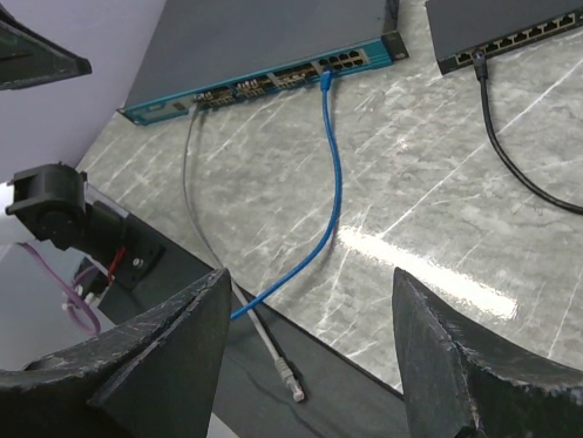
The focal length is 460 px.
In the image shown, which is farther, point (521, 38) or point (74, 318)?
point (74, 318)

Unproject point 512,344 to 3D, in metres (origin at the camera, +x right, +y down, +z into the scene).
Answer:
(0.041, 0.023, 0.082)

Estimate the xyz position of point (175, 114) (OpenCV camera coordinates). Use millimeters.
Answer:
(-182, -164, 743)

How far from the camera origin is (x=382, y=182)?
0.487 m

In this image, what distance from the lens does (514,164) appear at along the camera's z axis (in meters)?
0.418

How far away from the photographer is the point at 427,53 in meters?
0.534

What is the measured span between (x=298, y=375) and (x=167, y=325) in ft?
1.210

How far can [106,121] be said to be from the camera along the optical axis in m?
0.907

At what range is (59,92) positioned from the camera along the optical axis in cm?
83.9

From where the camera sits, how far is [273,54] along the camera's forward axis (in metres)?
0.616

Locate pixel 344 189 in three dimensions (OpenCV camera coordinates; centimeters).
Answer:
(5.9, -3.2, 51.0)

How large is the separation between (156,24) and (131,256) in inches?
20.17

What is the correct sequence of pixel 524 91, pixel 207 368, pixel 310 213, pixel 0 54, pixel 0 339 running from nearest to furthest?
pixel 207 368 → pixel 0 54 → pixel 524 91 → pixel 310 213 → pixel 0 339

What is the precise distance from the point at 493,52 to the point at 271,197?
296 millimetres

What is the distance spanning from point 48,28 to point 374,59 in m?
0.572

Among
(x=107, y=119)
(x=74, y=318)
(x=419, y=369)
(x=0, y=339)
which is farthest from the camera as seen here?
(x=107, y=119)

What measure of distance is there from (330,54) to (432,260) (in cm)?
28.7

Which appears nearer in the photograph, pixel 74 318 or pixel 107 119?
pixel 74 318

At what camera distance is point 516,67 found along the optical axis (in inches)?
18.20

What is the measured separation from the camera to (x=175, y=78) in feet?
2.356

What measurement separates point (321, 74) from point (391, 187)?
20.0 cm

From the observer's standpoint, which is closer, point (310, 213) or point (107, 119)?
point (310, 213)

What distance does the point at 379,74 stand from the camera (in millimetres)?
559
